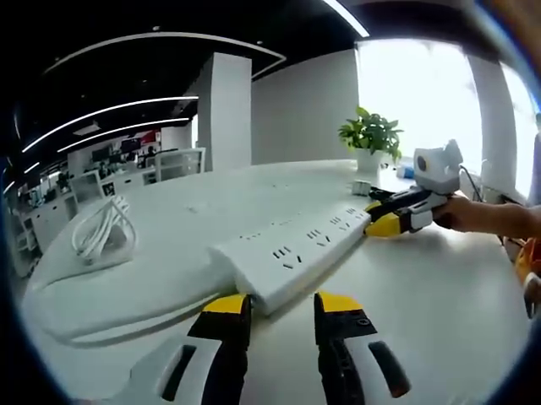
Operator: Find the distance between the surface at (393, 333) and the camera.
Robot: 9 centimeters
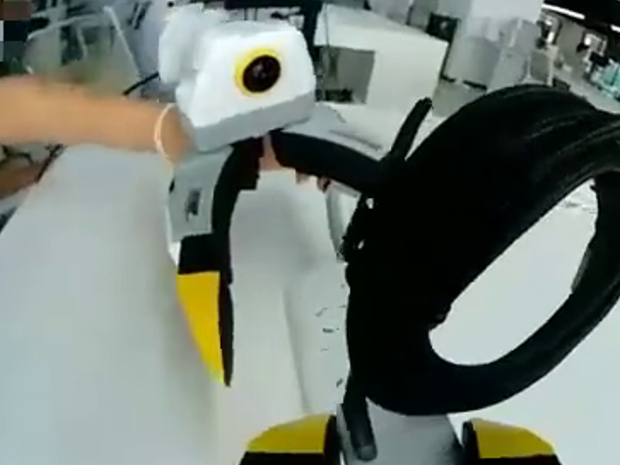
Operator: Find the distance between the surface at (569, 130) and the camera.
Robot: 6 centimeters
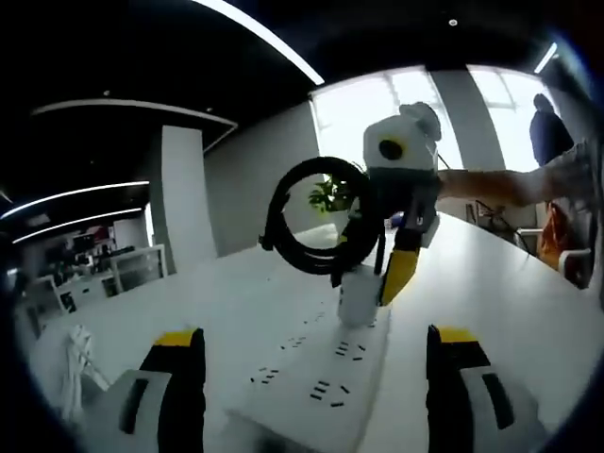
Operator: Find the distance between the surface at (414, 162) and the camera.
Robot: 16 centimeters
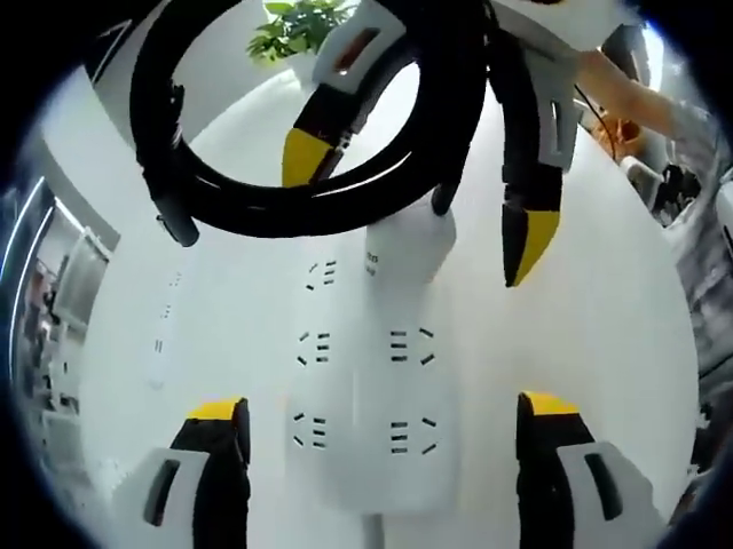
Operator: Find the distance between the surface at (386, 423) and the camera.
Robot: 10 centimeters
